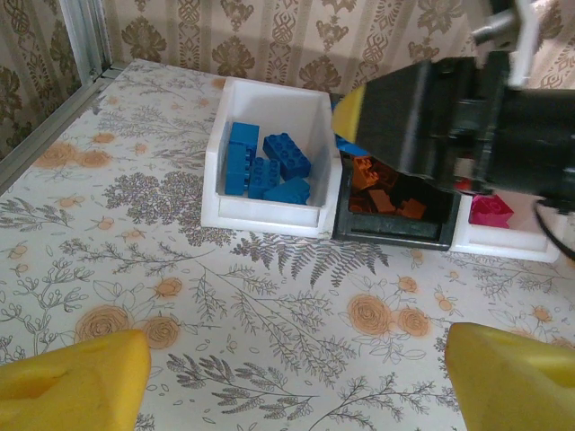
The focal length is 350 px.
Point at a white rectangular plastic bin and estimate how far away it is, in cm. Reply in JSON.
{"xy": [296, 111], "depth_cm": 41.9}
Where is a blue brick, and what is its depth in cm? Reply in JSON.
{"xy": [280, 148], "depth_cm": 41.5}
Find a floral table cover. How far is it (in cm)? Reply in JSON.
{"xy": [278, 332], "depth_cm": 28.4}
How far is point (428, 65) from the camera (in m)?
0.18
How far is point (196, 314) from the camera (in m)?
0.28
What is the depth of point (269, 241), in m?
0.35
